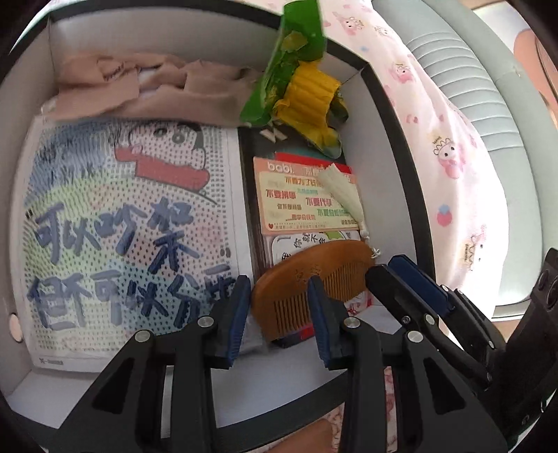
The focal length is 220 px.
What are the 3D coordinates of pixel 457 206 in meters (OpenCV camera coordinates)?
(0.288, -0.035, 0.253)

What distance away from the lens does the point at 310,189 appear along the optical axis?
0.528ft

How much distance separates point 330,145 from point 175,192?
13.7cm

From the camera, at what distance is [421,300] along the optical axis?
94mm

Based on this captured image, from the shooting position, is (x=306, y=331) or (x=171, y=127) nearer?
(x=171, y=127)

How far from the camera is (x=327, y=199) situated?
16.8 centimetres

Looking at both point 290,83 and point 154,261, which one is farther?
point 290,83

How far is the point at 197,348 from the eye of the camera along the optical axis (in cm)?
6.3

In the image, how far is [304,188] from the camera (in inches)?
6.22

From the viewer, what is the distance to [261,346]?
0.125 m

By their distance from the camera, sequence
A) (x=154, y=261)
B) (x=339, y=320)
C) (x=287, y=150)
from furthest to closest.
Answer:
1. (x=287, y=150)
2. (x=154, y=261)
3. (x=339, y=320)

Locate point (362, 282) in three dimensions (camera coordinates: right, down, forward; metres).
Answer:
(0.073, 0.047, 0.170)

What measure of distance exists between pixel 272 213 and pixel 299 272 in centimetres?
4.2

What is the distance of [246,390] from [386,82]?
0.450 metres

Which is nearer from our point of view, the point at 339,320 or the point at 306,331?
the point at 339,320

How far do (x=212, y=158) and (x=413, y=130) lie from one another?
0.330 metres

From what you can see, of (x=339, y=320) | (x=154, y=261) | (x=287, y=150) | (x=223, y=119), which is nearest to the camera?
(x=339, y=320)

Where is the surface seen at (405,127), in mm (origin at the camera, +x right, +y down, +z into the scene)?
(211, -166, 278)

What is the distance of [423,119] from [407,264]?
322mm

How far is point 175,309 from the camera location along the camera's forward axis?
0.105 m

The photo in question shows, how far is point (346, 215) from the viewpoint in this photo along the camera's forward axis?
17.7cm

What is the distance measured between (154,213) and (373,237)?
0.177 m

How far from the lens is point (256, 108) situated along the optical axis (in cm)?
12.0
